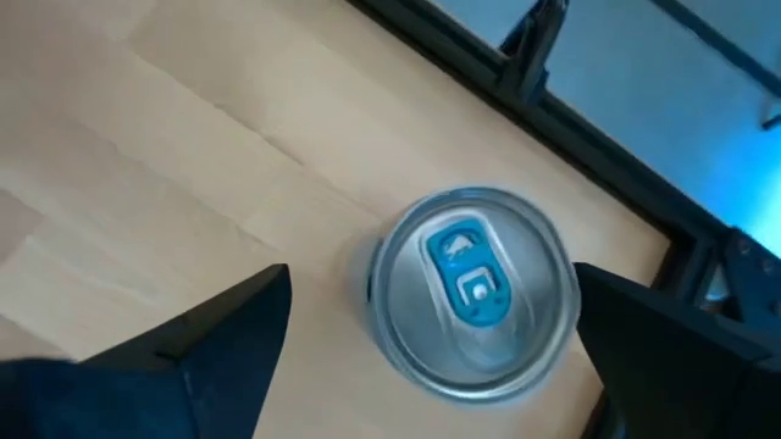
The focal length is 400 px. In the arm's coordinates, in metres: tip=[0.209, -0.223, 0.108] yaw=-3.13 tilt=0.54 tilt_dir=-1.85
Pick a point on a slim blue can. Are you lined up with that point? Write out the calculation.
Slim blue can: at (474, 293)
Spot straight below the gripper: (428, 286)
Offset right in the picture ≈ 0.008 m
Offset up in the picture ≈ -0.002 m
Picture right, in the arm's axes = (cos(yaw), sin(yaw)) = (cos(-3.13), sin(-3.13)) = (-1.000, -0.012)
Picture up, in the arm's axes = (-sin(yaw), cos(yaw)) = (0.012, -1.000)
Move = offset right × picture right + offset up × picture up = 0.008 × (-1.000, -0.012) + (-0.002) × (0.012, -1.000) = (-0.008, 0.002) m
New position = tip + move = (0.209, -0.223) + (-0.008, 0.002) = (0.201, -0.221) m
Distance to move = √((-0.008)² + 0.002²) = 0.008 m
Lined up (within 0.02 m)? 0.008 < 0.02, so yes
